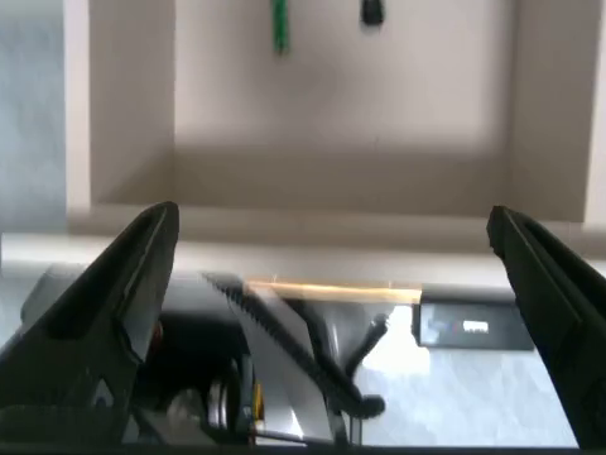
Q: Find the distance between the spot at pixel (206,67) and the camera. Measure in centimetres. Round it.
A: Close to 42 centimetres.
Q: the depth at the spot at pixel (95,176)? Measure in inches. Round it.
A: The depth is 12 inches.
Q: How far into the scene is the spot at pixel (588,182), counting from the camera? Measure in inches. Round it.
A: 11 inches from the camera.
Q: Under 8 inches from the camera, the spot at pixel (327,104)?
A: no
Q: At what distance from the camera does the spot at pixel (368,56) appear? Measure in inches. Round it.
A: Looks like 16 inches.
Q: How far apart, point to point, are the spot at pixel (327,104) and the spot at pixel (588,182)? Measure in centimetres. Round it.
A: ~24 centimetres
